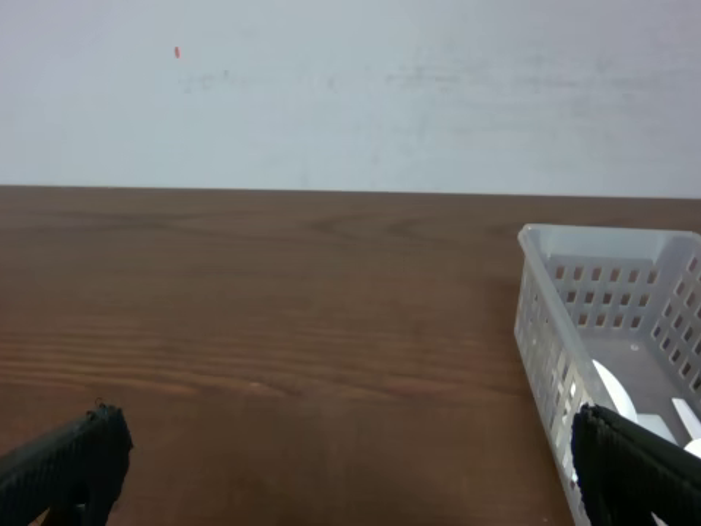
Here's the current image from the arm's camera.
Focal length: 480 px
The approach depth from the fingertips to the white container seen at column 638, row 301 is about 241 millimetres.
The arm's lateral step to align the jaws with the white container is 225 millimetres right.
